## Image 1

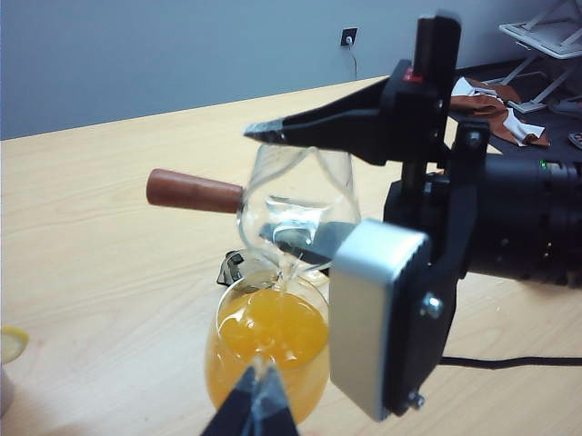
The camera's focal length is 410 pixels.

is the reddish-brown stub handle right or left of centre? Left
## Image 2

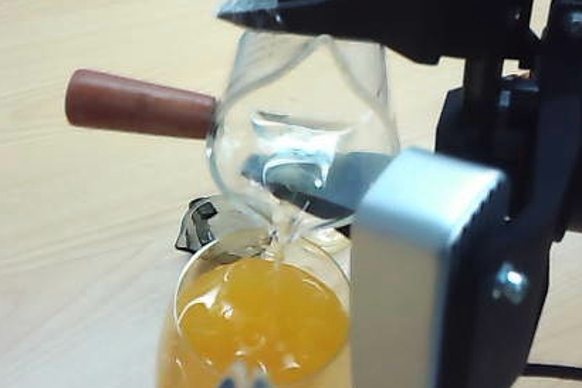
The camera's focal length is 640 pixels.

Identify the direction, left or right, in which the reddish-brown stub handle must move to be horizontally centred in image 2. Right
